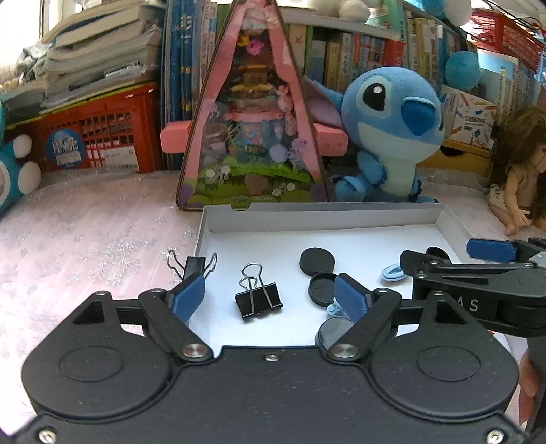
| est. distance the surface at column 143, row 44 to the surface at column 412, row 120 | 342 mm |
| measured depth of the surface at column 199, row 38 | 271 mm |
| point-to-point distance the surface at column 199, row 38–the surface at column 85, row 125 | 224 mm |
| estimated 3D distance, the surface at column 278, row 320 to the surface at column 288, row 20 | 372 mm |
| the surface at column 315, row 267 camera depth | 227 mm |
